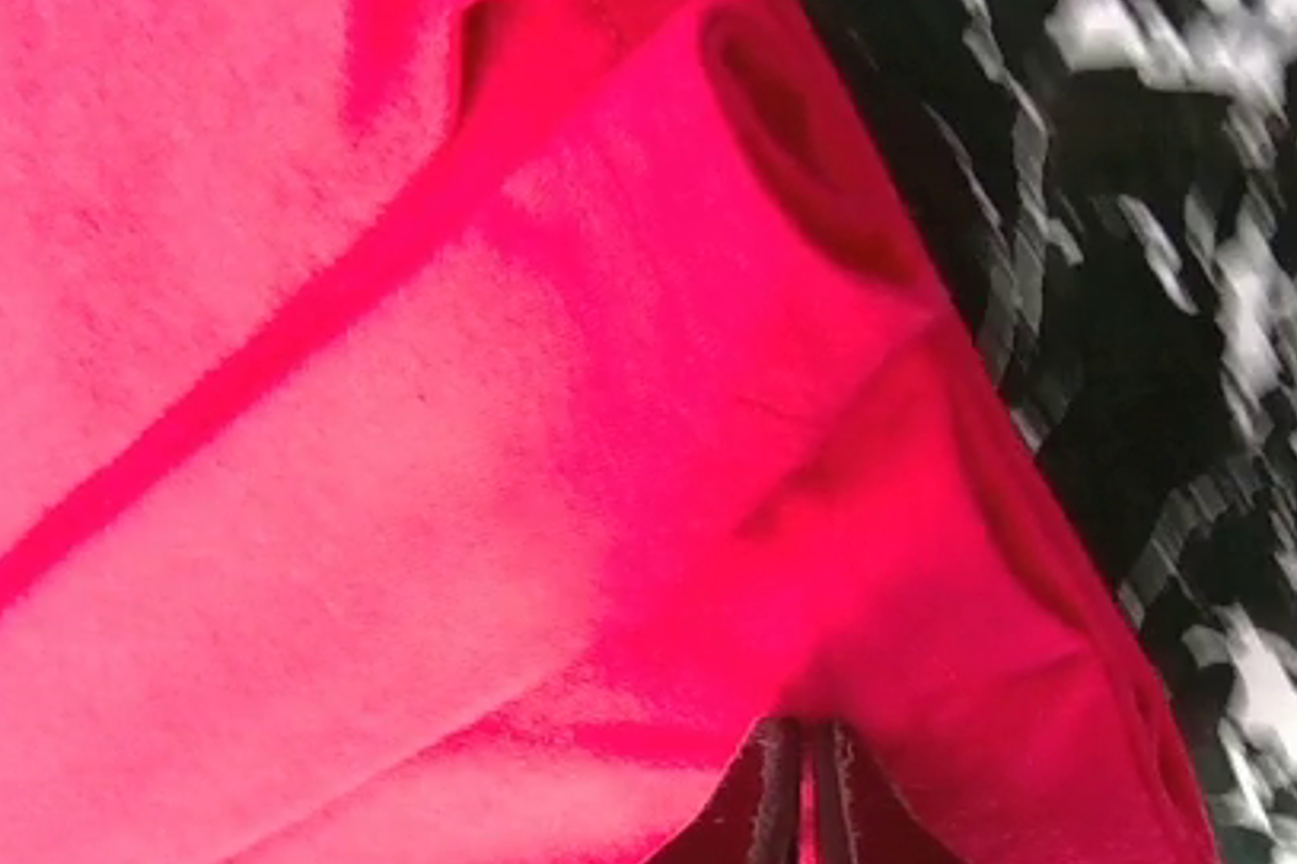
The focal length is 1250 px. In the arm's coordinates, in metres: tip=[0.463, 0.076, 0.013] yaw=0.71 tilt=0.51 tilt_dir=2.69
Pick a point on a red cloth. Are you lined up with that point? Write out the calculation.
Red cloth: pixel (336, 479)
Where the gripper would land: (810, 740)
Gap right in the picture: about -0.054 m
Gap up in the picture: about 0.033 m
Picture right, in the arm's axes = (cos(yaw), sin(yaw)) = (cos(0.71), sin(0.71)) = (0.758, 0.652)
Picture up, in the arm's axes = (-sin(yaw), cos(yaw)) = (-0.652, 0.758)
Move = gap right * picture right + gap up * picture up = -0.054 * (0.758, 0.652) + 0.033 * (-0.652, 0.758) = (-0.062, -0.010) m
Target = tip + move = (0.463, 0.076) + (-0.062, -0.010) = (0.401, 0.066) m
Length of the move = sqrt((-0.062)^2 + (-0.010)^2) = 0.063 m
Lined up (within 0.02 m)? 0.063 >= 0.02, so no
